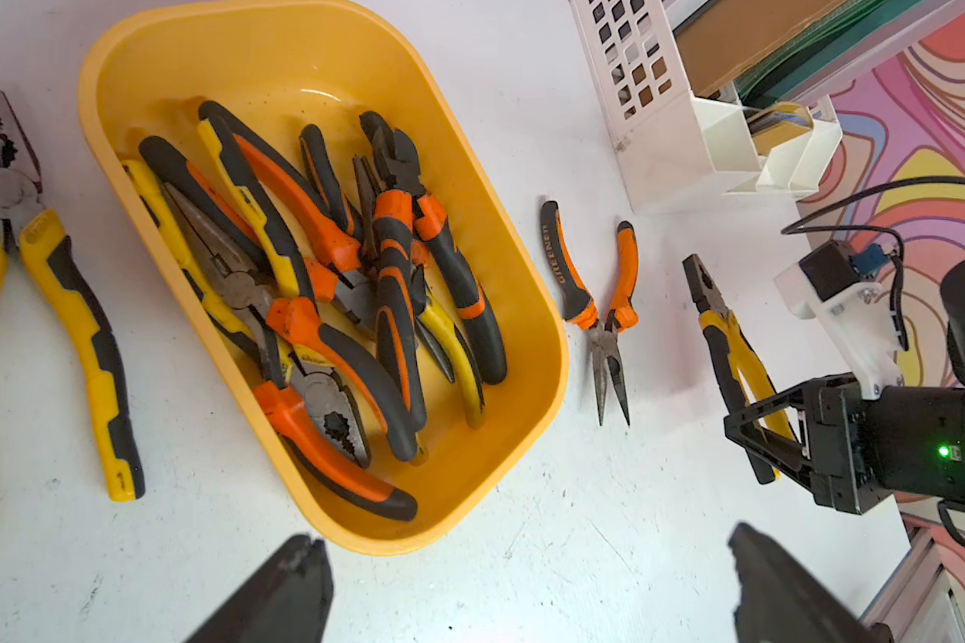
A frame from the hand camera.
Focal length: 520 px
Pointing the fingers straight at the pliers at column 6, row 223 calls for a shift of 0.211 m to the left and 0.009 m up.
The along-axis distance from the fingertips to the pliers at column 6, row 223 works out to 0.134 m.
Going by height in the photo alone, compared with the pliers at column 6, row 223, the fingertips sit lower.
